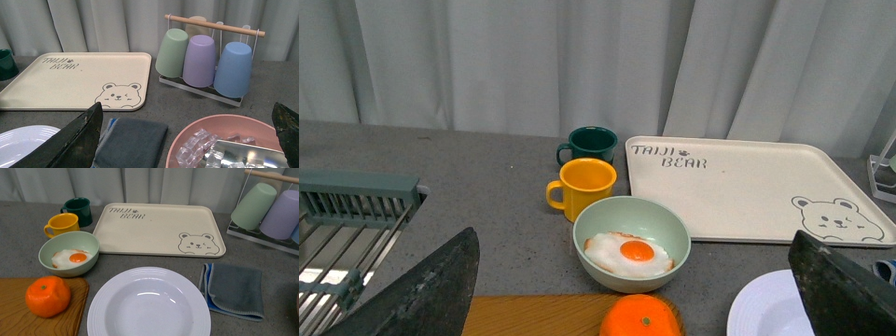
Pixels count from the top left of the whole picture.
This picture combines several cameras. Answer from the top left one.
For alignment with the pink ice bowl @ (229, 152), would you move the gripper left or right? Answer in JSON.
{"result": "right"}

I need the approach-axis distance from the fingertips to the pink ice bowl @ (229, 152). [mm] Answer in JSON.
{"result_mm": 126}

